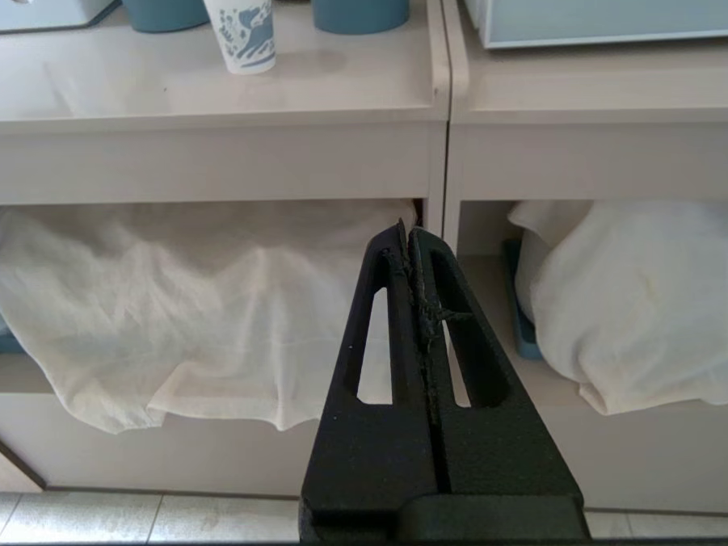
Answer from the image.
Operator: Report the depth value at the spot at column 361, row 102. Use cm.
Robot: 47.8 centimeters
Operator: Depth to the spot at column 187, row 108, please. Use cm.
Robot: 49.2 centimeters
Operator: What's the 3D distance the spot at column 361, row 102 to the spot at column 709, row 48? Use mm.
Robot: 354 millimeters
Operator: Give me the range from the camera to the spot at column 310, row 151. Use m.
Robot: 0.506 meters
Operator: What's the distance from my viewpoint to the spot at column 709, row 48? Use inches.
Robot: 20.5 inches
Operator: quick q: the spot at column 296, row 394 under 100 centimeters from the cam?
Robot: yes
